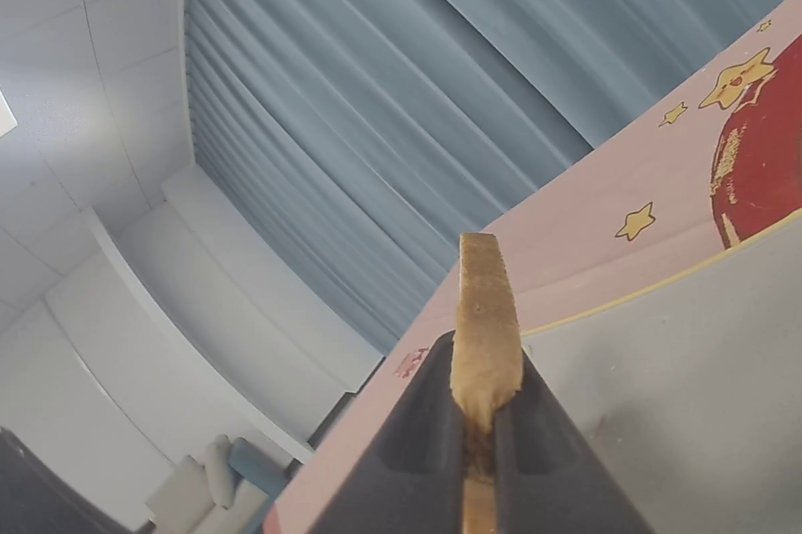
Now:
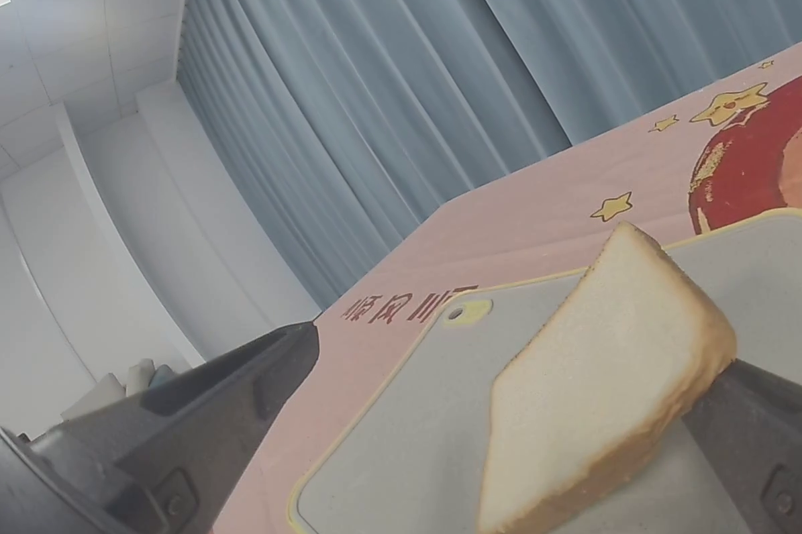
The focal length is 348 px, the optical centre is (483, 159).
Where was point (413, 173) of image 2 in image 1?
[442, 205]
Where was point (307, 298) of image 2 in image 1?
[368, 346]
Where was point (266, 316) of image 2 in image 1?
[330, 372]
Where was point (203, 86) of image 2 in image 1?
[223, 164]
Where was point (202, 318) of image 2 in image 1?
[268, 383]
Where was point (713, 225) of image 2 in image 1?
[741, 234]
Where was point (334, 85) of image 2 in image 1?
[346, 137]
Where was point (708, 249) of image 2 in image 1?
[737, 268]
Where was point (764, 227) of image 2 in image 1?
[795, 231]
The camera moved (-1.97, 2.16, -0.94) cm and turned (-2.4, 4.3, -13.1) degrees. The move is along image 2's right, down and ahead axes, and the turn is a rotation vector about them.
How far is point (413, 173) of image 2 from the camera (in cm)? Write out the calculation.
In image 1: (442, 205)
Lens distortion: small
With the camera's turn undone = (442, 205) rotated by (2.4, -4.3, 13.1) degrees = (408, 177)
Disparity in x = 408 - 413 = -5 px, too small to triangulate
Depth by eye ~ 148.4 cm
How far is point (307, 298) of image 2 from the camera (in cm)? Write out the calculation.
In image 1: (368, 346)
Lens distortion: too large to triangulate
Depth by eye ~ 298.7 cm
